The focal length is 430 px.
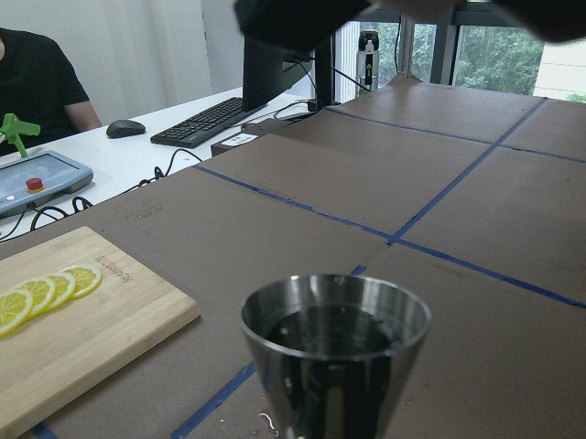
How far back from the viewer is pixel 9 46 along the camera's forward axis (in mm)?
1250

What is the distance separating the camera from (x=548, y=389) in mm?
337

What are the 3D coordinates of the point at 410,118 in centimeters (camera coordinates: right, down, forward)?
(26.2, -23.2, 95.3)

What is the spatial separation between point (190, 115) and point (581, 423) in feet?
4.257

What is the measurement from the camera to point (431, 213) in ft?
1.918

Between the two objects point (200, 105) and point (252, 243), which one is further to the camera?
point (200, 105)

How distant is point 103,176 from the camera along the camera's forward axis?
98.2 cm

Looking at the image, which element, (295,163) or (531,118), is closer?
(295,163)

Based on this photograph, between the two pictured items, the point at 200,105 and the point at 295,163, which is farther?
the point at 200,105

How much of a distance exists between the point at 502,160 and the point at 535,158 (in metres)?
0.059

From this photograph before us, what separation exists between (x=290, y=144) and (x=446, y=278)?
0.467 meters

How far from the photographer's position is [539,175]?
2.227 feet

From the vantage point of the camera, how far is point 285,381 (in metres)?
0.095

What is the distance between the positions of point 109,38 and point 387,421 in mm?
2818

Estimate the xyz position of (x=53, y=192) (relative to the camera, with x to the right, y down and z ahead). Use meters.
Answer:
(-0.491, -0.060, 0.869)

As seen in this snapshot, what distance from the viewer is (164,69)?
247.0cm

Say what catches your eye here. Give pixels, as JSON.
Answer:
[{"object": "steel cup", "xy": [333, 352]}]

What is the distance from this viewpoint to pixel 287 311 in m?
0.129
